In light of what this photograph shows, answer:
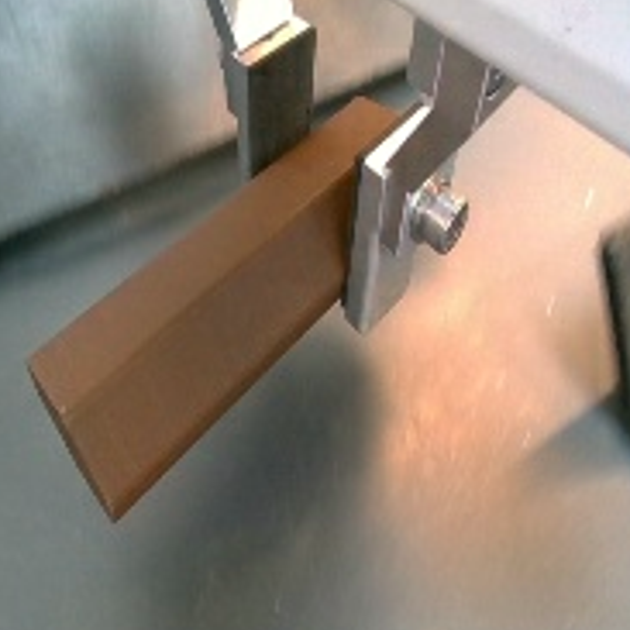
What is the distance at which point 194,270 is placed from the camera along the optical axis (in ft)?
0.405

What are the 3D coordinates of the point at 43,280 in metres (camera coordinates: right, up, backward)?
(-0.096, 0.009, -0.186)

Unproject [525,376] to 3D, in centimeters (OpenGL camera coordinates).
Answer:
(6.4, -1.4, -16.7)

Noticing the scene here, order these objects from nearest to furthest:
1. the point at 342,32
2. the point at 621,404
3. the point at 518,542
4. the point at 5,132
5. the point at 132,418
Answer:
1. the point at 132,418
2. the point at 518,542
3. the point at 621,404
4. the point at 5,132
5. the point at 342,32

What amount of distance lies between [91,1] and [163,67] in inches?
1.19

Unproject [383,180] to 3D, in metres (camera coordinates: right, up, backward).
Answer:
(0.015, 0.021, -0.118)

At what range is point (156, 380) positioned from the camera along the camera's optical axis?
11.2 cm

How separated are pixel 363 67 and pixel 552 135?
0.083 meters

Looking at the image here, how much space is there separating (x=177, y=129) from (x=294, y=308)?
10.0 cm

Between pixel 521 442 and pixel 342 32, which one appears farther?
pixel 342 32

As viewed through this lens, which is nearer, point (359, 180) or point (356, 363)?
point (359, 180)

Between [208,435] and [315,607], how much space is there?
0.158 ft

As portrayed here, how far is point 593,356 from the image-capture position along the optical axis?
0.172m

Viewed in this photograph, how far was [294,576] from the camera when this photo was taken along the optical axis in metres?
0.132

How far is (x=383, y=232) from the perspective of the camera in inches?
4.99

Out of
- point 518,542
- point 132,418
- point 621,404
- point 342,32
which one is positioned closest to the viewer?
point 132,418

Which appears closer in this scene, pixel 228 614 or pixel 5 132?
pixel 228 614

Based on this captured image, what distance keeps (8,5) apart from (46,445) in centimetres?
12.0

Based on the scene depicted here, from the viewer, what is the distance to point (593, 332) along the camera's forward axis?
17.7 centimetres

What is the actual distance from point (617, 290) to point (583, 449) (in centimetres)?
3.4

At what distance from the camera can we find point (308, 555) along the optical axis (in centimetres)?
13.5

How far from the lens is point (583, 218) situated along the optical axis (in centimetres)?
20.7

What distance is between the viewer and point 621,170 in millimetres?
223
